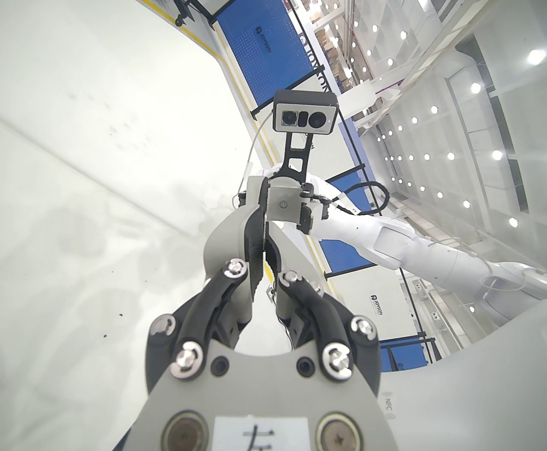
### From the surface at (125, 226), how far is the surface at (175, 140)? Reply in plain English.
In the real scene, the surface at (125, 226) and the surface at (175, 140) are separated by 19 cm, point to point.

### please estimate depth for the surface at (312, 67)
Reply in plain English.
From the viewpoint of this photo, the surface at (312, 67) is 263 cm away.

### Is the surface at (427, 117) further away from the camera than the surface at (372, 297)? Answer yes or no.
yes

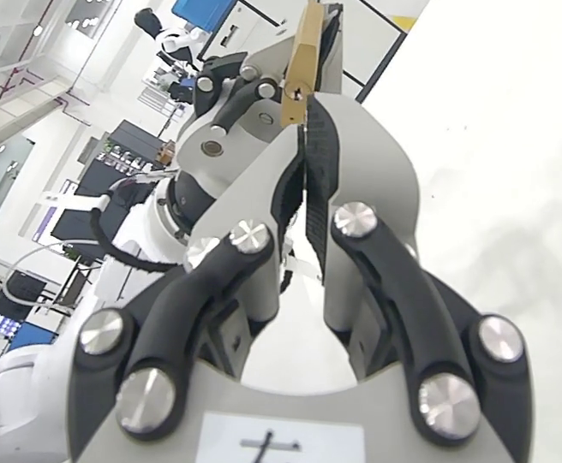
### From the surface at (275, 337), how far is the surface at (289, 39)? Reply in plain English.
In the real scene, the surface at (275, 337) and the surface at (289, 39) are separated by 43 cm, point to point.

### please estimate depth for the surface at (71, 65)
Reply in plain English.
From the viewpoint of this photo, the surface at (71, 65) is 537 cm away.

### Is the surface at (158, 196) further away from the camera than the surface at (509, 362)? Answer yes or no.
yes

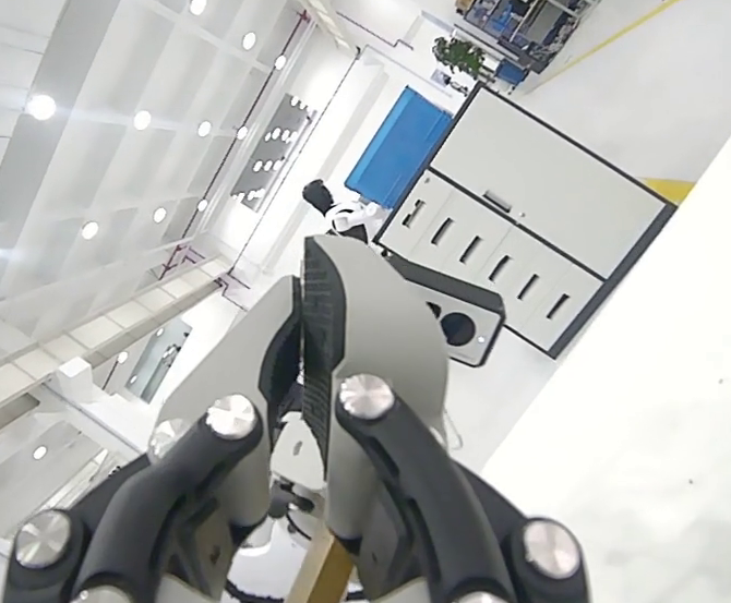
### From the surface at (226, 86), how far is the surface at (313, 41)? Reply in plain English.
In the real scene, the surface at (226, 86) and the surface at (313, 41) are separated by 134 cm, point to point.

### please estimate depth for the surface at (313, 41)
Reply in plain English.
From the viewpoint of this photo, the surface at (313, 41) is 636 cm away.

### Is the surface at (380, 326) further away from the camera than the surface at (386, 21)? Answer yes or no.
no

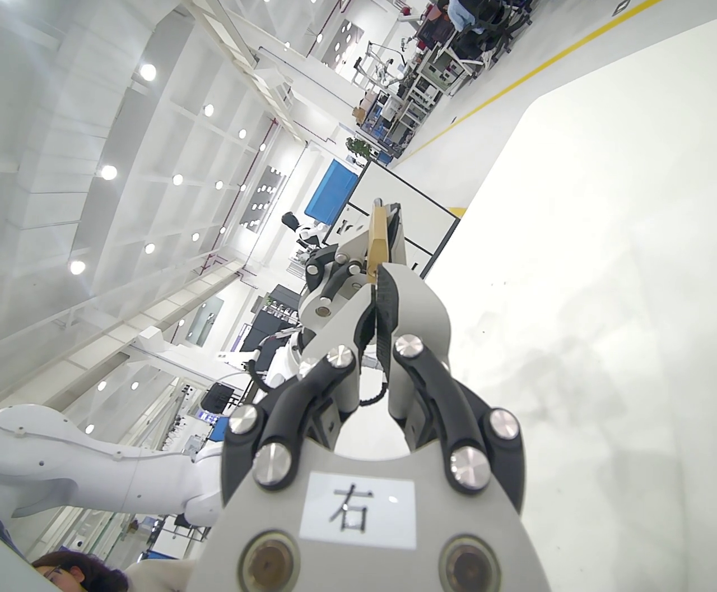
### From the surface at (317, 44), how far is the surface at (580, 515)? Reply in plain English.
In the real scene, the surface at (317, 44) and the surface at (580, 515) are separated by 755 cm, point to point.

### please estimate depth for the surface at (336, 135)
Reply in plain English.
From the viewpoint of this photo, the surface at (336, 135) is 593 cm away.

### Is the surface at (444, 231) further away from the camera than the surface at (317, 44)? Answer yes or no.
no

